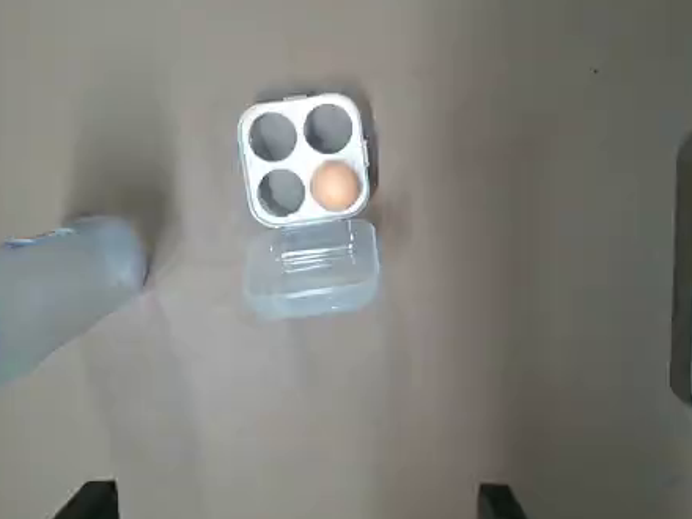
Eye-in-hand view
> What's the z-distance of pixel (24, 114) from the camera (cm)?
54 cm
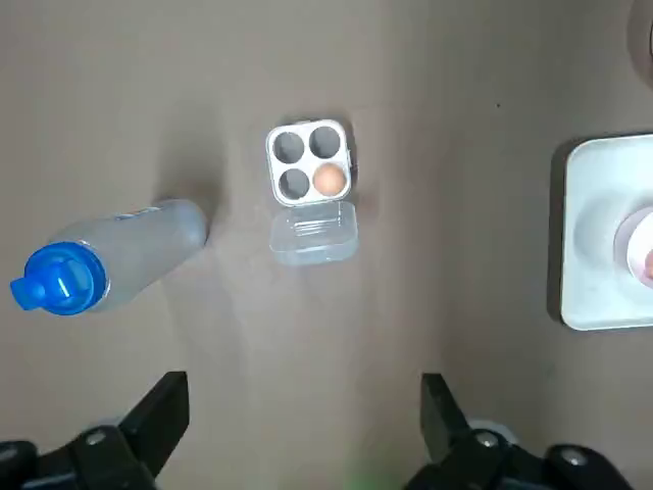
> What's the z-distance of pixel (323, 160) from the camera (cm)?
51 cm
